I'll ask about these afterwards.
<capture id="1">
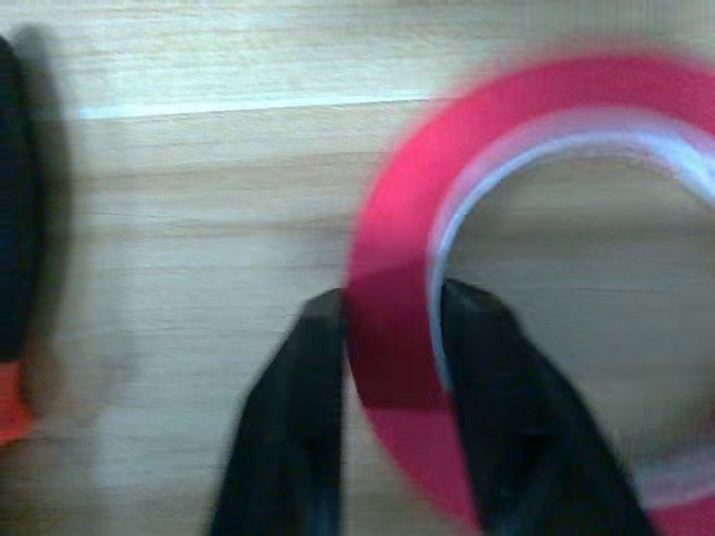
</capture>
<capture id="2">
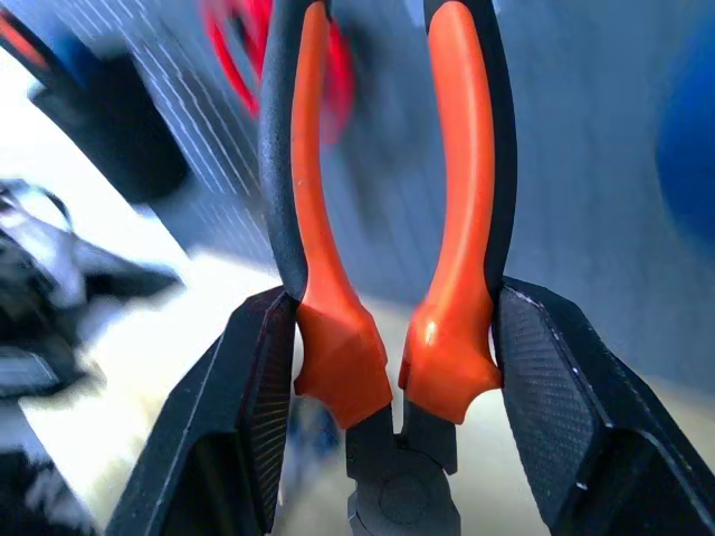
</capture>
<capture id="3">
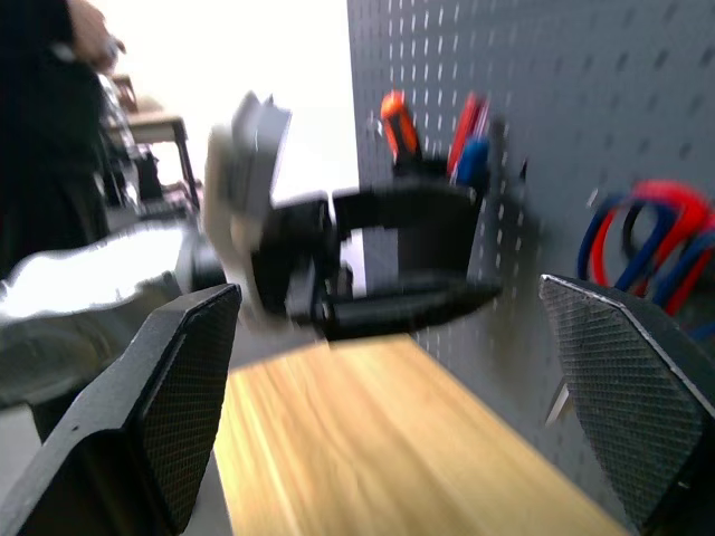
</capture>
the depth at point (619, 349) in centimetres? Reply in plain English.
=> The depth at point (619, 349) is 7.5 cm.
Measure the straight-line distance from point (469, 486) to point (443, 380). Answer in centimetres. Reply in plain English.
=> As the crow flies, point (469, 486) to point (443, 380) is 15.4 cm.
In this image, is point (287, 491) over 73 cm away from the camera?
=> No
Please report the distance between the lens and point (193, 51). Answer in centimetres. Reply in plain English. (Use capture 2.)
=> Point (193, 51) sits 33.4 cm from the camera.
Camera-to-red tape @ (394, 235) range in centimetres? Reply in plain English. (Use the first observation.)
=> The camera sees the red tape @ (394, 235) at a depth of 9.6 cm.
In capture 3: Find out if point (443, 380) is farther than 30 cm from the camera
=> Yes
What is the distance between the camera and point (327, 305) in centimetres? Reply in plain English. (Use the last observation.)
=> The camera sees point (327, 305) at a depth of 18.7 cm.
